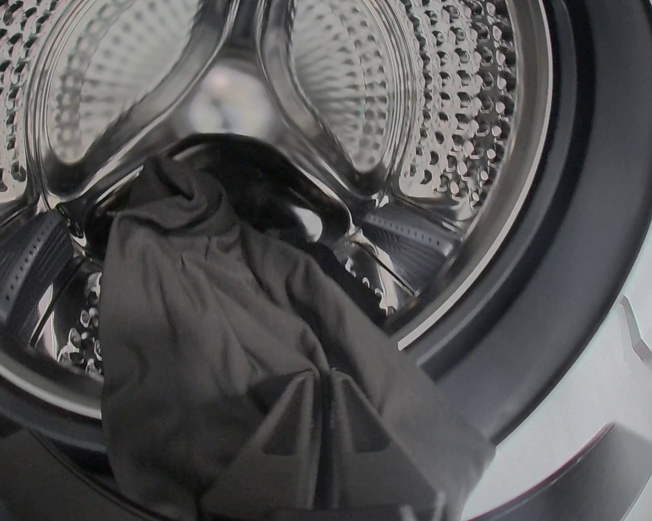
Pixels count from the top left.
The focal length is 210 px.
1. what depth is the drum near (350, 70) at
21.4 cm
2. is the point at (256, 147) behind the point at (186, 148) depth-wise
yes
3. Camera-wise, the point at (406, 143) or the point at (223, 151), which is closer?
the point at (223, 151)
4. What is the distance between the camera and the point at (350, 69)?
21.3 cm
